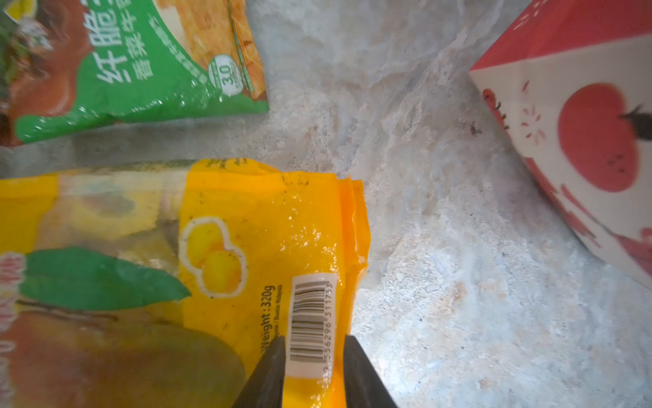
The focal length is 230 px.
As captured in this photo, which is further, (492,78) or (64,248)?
(492,78)

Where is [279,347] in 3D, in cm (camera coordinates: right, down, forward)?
(-1.3, 4.5, 8.4)

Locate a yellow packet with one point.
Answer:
[268,239]

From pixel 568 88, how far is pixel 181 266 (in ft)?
0.607

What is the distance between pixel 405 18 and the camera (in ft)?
0.573

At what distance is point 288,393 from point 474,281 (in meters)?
0.152

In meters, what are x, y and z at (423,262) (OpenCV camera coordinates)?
(0.077, 0.030, 0.162)

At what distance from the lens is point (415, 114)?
17.0cm

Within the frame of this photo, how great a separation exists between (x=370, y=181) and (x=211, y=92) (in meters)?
0.114

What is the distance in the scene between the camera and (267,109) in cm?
15.2

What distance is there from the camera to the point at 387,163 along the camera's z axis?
164 mm

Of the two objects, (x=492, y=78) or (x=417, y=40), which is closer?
(x=492, y=78)

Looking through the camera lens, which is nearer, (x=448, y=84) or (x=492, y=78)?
(x=492, y=78)

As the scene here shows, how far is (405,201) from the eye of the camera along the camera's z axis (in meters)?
0.164

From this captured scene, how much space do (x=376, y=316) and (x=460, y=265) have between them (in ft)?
0.233

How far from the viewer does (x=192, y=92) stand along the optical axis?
0.428ft

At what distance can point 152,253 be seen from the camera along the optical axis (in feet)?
0.283

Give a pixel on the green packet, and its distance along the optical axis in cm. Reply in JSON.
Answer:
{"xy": [141, 70], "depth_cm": 12.1}

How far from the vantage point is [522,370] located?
0.165 m
